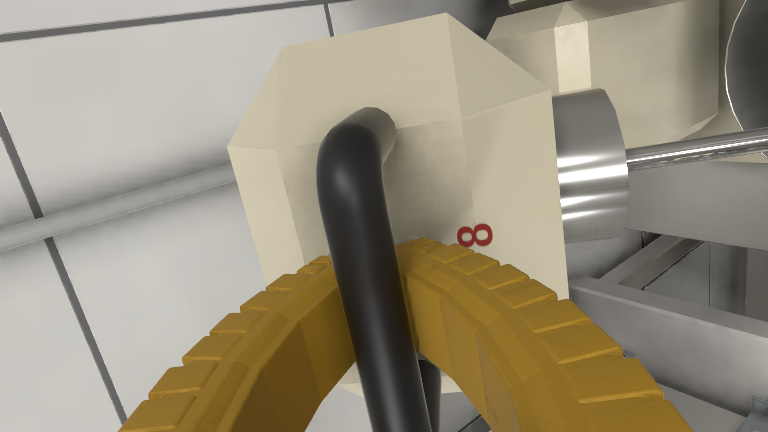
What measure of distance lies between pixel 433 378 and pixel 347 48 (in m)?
0.130

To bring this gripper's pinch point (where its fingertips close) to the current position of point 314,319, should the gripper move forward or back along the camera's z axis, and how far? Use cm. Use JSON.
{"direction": "back", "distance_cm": 3.5}

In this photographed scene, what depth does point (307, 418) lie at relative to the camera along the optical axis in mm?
127

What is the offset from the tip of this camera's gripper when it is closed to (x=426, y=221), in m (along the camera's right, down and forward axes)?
(0.017, -0.021, 0.012)

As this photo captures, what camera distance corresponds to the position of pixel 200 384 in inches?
4.06

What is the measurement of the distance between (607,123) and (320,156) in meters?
0.156

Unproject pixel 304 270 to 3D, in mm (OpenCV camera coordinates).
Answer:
(-24, 17, 153)

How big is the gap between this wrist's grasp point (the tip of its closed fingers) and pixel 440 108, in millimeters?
63

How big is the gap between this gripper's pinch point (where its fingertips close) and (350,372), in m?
0.057

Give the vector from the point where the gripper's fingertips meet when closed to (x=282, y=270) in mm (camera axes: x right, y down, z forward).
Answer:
(-42, 0, 46)

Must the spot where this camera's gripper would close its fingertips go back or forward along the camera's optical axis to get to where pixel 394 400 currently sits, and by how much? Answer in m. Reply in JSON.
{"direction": "back", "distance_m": 0.026}

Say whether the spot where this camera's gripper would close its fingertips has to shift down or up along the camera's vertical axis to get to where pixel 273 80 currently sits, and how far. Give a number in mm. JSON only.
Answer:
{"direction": "up", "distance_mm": 77}

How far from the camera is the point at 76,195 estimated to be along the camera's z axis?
1.336 ft

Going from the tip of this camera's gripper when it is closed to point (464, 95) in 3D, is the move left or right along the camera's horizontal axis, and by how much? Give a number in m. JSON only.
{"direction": "right", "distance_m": 0.029}

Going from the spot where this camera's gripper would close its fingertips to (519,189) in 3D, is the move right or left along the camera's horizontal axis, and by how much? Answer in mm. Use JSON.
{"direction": "right", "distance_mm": 53}

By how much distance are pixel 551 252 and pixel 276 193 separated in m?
0.114

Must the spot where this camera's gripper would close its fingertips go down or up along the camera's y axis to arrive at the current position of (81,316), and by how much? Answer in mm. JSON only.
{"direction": "down", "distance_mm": 61}

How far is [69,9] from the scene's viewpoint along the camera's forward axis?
38.8 cm

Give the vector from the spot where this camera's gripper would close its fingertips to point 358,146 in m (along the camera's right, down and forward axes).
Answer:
(-0.005, -0.041, -0.039)

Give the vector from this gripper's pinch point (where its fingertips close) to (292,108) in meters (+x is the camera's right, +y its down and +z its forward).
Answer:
(-0.032, -0.063, 0.017)
